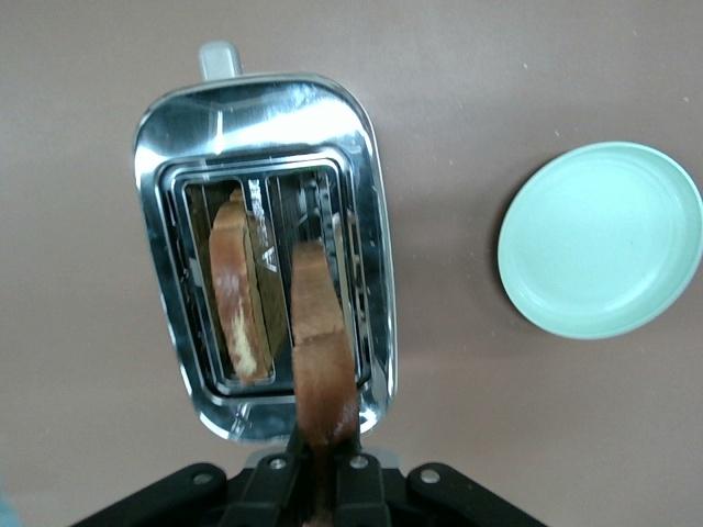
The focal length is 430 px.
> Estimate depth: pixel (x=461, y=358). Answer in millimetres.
The camera is 485 mm from pixel (x=461, y=358).
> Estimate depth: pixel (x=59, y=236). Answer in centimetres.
It's about 46.0 cm away.
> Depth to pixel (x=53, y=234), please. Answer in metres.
I'd estimate 0.460 m.
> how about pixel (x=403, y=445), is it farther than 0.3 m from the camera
Yep.
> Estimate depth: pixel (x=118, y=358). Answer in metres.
Maybe 0.501 m.
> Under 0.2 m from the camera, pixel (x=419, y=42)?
Nope.
